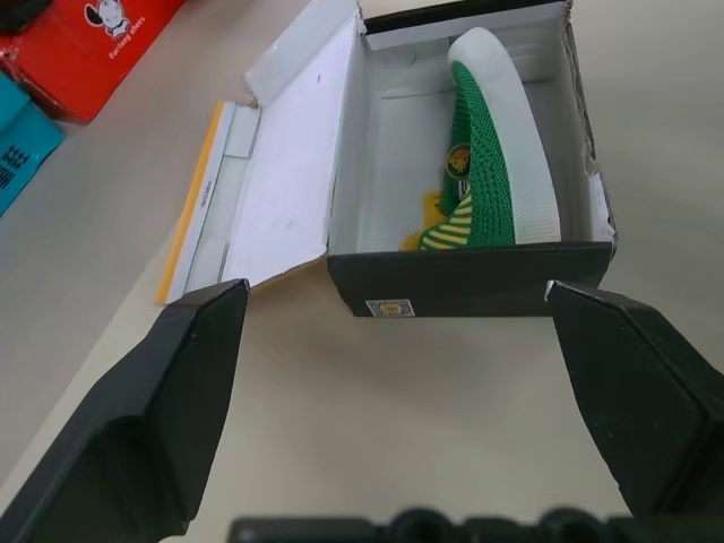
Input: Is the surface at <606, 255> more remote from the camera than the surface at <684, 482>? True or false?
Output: True.
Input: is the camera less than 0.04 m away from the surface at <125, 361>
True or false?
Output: False.
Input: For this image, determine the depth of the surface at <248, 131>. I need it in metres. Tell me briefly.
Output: Roughly 0.332 m.
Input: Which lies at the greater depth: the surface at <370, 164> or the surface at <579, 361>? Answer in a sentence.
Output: The surface at <370, 164> is further.
